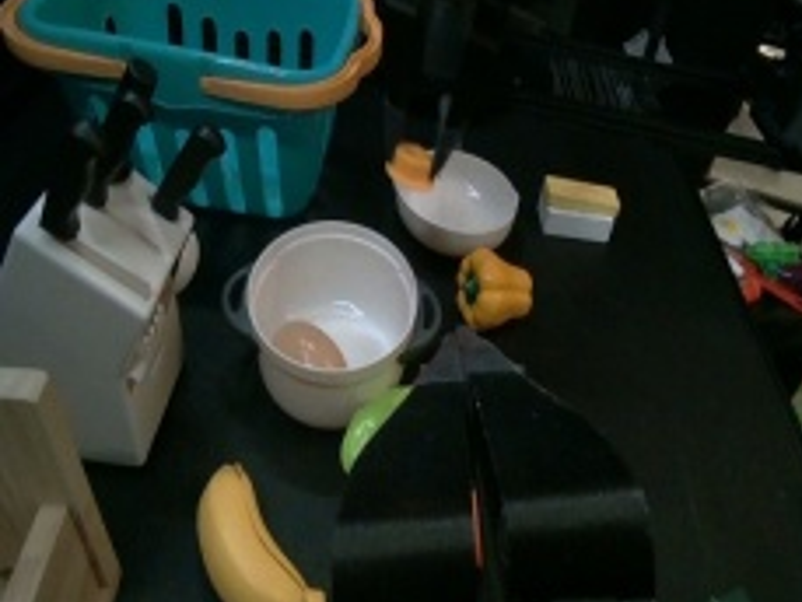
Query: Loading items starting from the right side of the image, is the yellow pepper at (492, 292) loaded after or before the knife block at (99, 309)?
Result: before
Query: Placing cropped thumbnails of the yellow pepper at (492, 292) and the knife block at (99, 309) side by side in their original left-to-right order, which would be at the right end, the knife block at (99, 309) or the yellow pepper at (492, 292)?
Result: the yellow pepper
